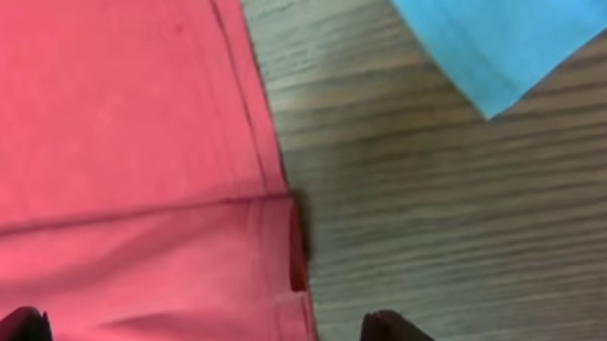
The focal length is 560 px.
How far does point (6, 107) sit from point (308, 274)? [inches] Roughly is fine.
Just about 7 inches.
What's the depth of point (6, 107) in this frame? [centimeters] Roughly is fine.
25 centimeters from the camera.
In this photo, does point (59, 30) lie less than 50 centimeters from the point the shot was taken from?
yes
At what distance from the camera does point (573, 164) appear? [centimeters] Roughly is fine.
The camera is 24 centimeters from point (573, 164).
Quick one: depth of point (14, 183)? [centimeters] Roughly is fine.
About 26 centimeters.
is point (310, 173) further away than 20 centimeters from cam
yes
